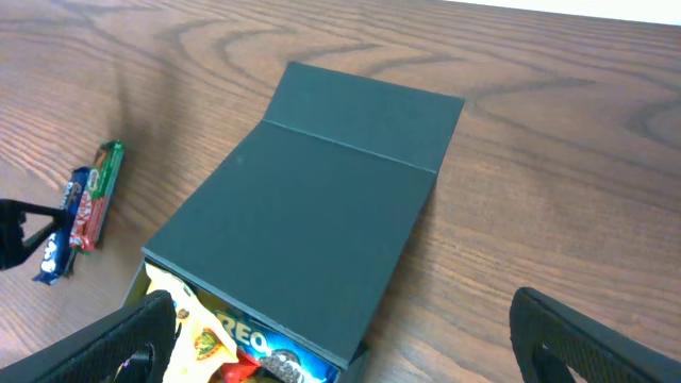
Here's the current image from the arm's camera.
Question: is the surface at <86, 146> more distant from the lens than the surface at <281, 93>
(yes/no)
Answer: Yes.

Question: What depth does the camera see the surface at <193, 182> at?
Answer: Roughly 39.8cm from the viewpoint.

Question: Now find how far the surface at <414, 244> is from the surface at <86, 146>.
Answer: Close to 45.1cm.

